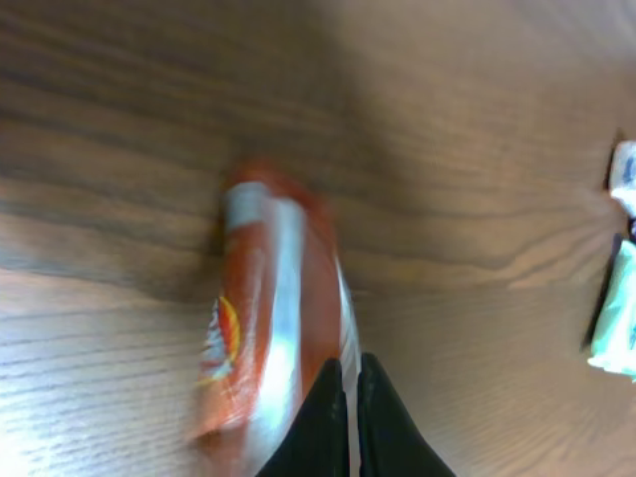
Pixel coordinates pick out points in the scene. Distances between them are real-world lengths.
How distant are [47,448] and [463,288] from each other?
0.228 meters

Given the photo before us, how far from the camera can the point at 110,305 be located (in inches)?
6.14

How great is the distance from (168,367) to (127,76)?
0.356ft

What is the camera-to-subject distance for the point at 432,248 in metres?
0.254

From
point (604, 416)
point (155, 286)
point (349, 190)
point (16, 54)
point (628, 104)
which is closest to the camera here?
point (16, 54)

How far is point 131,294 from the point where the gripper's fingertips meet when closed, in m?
0.098

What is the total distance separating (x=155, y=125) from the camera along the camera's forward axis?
0.158 metres

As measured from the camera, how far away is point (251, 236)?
0.169 m

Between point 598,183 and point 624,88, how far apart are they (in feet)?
0.331

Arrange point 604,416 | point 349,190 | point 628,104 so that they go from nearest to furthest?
point 349,190, point 628,104, point 604,416

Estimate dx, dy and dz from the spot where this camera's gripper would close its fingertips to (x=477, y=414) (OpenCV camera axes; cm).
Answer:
(10.9, 9.1, 20.6)

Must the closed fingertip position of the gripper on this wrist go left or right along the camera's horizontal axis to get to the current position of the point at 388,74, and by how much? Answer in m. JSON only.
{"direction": "right", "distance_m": 0.032}

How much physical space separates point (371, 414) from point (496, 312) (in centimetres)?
26.5

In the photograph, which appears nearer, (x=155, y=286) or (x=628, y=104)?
(x=155, y=286)

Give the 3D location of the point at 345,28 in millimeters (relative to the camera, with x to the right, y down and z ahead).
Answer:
(13, -99, 201)

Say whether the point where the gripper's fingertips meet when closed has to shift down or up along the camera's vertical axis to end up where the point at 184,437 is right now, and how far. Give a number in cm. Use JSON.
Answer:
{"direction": "down", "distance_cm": 4.6}

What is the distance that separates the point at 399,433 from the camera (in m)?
0.061

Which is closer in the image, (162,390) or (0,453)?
(0,453)

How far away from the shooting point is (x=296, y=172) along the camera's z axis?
0.195 metres

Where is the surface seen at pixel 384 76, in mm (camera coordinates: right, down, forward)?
(35, -83, 218)

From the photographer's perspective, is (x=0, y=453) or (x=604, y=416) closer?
(x=0, y=453)

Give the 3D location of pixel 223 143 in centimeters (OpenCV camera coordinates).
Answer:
(-3.7, -3.8, 17.4)

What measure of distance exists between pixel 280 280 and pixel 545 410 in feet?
1.035

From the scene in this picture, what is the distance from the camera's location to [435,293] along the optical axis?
0.260 m

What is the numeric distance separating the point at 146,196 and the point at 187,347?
6.1cm

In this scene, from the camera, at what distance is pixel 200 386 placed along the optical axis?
0.586 ft

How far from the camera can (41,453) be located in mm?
149
